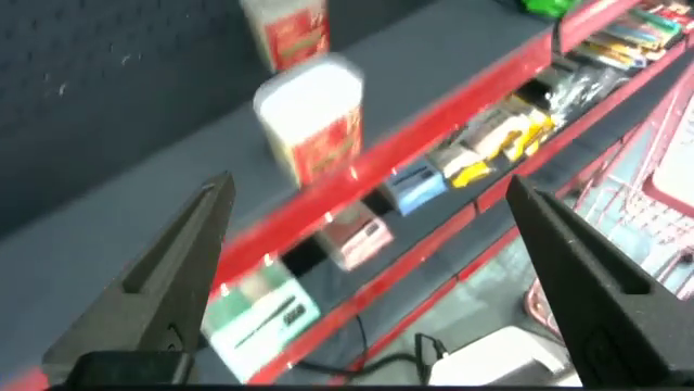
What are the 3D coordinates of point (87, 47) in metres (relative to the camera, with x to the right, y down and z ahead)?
(-0.297, -0.175, 0.403)

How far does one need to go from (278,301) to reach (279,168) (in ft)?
1.149

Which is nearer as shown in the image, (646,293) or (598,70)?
(646,293)

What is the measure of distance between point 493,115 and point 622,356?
82.4cm

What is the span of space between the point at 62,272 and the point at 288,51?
0.316 meters

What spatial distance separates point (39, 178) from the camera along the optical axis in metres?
0.377

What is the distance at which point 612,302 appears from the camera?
7.8cm

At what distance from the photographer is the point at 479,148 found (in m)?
0.805

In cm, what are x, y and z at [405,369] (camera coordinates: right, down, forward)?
(16.3, 48.2, 102.1)

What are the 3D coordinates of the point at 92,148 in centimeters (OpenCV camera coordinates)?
(-28.4, -5.9, 39.4)

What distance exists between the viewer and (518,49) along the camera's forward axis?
41.0 cm

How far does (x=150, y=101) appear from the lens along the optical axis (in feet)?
1.398

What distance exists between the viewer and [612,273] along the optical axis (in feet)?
0.283

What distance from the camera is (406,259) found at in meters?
0.727

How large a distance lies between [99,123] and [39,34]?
0.325 ft

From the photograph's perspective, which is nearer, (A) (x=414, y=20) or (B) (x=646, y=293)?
(B) (x=646, y=293)

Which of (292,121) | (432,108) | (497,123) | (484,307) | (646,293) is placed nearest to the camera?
(646,293)

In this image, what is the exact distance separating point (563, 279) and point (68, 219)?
0.418 m

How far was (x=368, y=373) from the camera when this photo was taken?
3.172ft

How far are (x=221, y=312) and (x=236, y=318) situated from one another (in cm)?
2.8

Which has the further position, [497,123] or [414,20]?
[497,123]

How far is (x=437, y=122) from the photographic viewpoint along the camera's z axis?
389 millimetres

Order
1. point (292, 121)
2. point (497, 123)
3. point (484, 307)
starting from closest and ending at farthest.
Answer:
point (292, 121)
point (497, 123)
point (484, 307)
